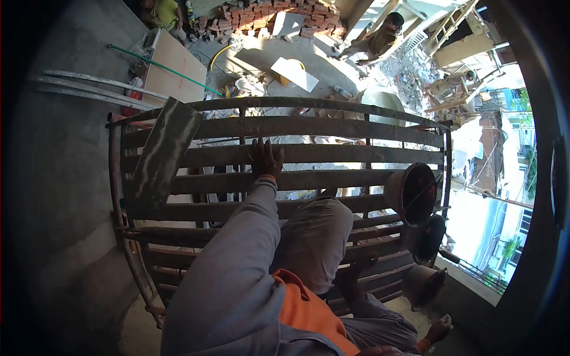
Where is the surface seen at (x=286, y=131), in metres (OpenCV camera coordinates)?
(-0.002, -0.175, 0.608)

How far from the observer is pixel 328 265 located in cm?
41.1

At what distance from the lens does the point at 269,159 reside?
23.15 inches

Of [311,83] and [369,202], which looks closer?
[369,202]

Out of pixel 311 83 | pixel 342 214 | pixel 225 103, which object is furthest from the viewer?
pixel 311 83

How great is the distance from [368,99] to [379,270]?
1.93m

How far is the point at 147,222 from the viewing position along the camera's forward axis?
1.12m

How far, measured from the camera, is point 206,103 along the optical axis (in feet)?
1.87

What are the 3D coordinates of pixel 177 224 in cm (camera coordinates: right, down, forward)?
(-123.4, 47.9, 174.9)

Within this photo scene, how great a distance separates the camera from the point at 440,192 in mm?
763

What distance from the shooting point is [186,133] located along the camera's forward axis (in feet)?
1.77

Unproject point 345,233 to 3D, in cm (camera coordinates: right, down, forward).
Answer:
(15.0, 13.1, 44.1)

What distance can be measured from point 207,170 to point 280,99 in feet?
4.99

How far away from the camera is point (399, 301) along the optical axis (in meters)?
0.99

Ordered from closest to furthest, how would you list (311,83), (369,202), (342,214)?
(342,214)
(369,202)
(311,83)

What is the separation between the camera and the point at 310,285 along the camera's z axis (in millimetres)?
395

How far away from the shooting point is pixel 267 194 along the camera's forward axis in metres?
0.46

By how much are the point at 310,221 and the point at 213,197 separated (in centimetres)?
176.6

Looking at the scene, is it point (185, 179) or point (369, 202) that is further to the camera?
point (369, 202)

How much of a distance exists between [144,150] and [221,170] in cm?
158.6

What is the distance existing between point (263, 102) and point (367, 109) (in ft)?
1.35

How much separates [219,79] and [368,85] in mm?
2276

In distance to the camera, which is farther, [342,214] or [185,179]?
[185,179]
